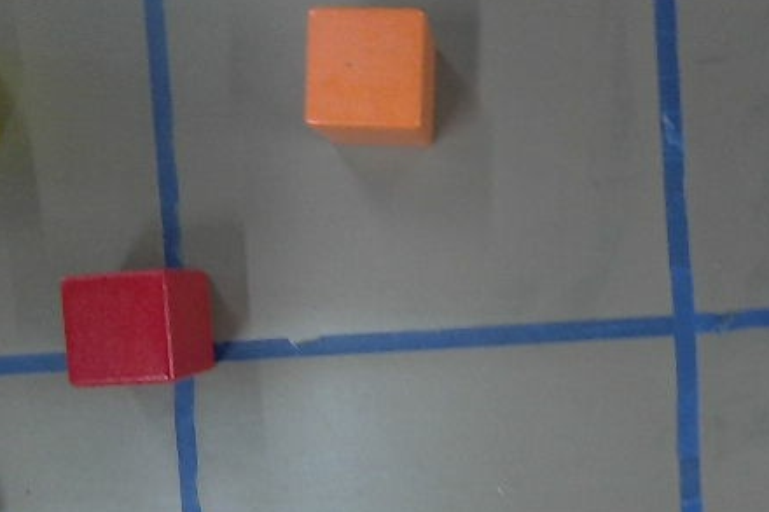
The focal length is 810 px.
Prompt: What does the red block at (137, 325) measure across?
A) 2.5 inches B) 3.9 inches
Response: A)

